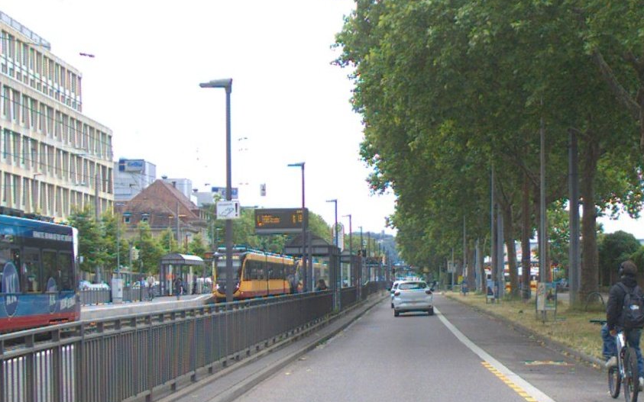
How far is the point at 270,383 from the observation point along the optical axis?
1913 cm

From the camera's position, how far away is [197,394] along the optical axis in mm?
15826

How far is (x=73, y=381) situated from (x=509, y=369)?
519 inches

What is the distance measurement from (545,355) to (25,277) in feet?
51.2

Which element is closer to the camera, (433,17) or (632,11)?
(632,11)

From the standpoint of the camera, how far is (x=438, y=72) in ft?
94.7

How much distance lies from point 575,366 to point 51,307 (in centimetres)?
1921

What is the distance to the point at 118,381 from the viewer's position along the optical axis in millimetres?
12186

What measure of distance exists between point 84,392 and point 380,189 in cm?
4858

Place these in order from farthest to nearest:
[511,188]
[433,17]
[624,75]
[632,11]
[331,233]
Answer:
[511,188], [331,233], [624,75], [433,17], [632,11]

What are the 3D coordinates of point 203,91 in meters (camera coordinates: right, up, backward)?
(-2.02, 1.78, -21.46)

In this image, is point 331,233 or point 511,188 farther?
point 511,188

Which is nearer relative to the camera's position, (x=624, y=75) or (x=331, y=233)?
(x=624, y=75)

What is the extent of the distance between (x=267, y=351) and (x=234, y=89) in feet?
18.4

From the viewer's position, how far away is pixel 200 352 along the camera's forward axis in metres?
17.0

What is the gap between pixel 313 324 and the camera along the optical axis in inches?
1434

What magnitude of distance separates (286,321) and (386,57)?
9.16 m

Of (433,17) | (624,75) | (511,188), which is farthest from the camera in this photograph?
(511,188)

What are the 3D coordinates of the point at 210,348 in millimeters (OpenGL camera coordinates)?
(-1599, -2025, -17848)

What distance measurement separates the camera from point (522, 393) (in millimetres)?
17493

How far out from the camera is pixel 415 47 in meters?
29.6

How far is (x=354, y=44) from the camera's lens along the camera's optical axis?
32.7m

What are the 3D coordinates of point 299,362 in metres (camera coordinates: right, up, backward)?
(-0.45, -3.04, -24.28)
